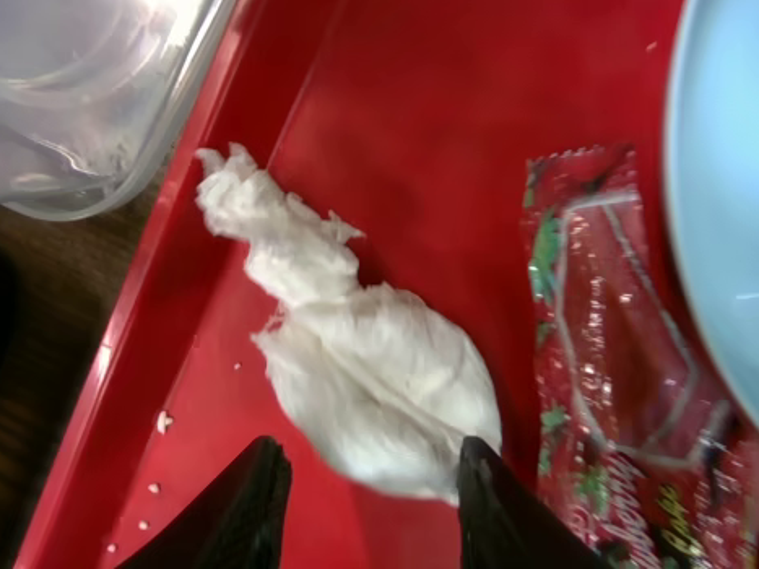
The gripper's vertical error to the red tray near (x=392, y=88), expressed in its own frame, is 6 cm up.
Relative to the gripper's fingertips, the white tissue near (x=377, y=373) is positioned 0 cm right, 1 cm up and 2 cm forward.
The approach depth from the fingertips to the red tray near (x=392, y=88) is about 5 cm.
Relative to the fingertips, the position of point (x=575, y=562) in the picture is lower.
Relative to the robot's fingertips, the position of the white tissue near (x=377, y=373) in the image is higher.
